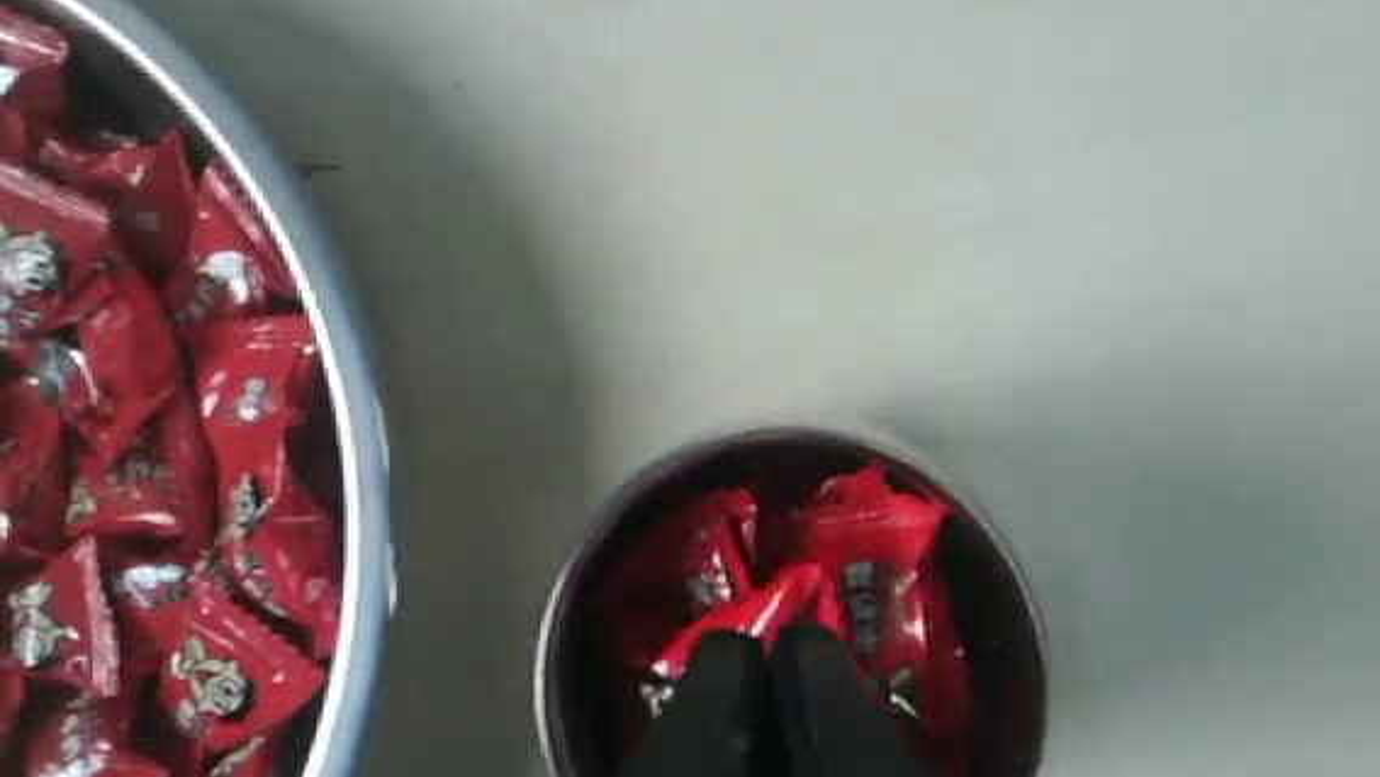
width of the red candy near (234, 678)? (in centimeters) 2.2 cm wide.
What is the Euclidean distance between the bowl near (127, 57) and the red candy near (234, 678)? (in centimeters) ~10.9 cm
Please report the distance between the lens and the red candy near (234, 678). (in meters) 0.214 m, roughly.
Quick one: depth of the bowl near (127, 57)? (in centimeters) Estimated at 20.7 cm.
